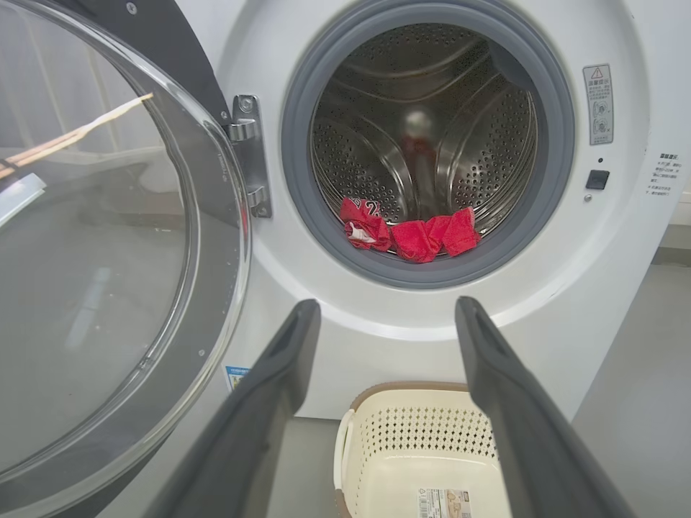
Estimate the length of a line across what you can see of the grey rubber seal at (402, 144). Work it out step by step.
Real size: about 33.8 cm
Edge pixels: (282, 144), (574, 144)
Size in the image = 574 - 282 = 292 px
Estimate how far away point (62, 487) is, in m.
0.19
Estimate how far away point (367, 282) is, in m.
0.51
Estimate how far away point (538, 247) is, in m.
0.46
